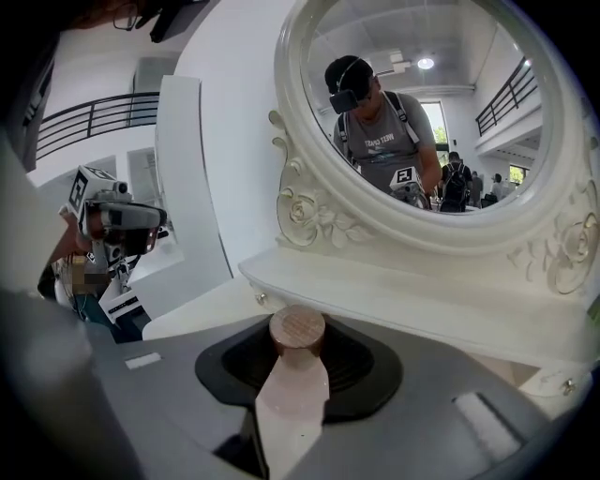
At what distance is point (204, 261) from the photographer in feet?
2.58

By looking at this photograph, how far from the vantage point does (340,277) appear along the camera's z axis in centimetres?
23.5

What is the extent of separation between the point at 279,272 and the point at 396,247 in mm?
209

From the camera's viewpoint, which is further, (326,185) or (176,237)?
(176,237)

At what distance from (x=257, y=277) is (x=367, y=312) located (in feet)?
0.65

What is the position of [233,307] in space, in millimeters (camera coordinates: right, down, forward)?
(-163, 163, 307)

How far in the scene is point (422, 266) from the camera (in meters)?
0.17

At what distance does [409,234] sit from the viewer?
169mm

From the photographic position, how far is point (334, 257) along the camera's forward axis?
0.915ft

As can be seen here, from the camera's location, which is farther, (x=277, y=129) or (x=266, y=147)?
(x=266, y=147)

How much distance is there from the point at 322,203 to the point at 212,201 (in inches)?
31.38

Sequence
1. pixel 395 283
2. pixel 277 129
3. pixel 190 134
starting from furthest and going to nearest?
pixel 190 134, pixel 277 129, pixel 395 283

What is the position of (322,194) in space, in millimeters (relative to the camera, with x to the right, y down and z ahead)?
(37, -83, 243)

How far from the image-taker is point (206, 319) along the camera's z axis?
27.7 centimetres

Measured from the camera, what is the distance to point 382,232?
193mm

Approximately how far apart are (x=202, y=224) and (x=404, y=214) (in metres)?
0.94

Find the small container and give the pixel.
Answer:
(298, 331)

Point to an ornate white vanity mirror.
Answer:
(322, 220)

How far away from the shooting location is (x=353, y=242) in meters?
0.24
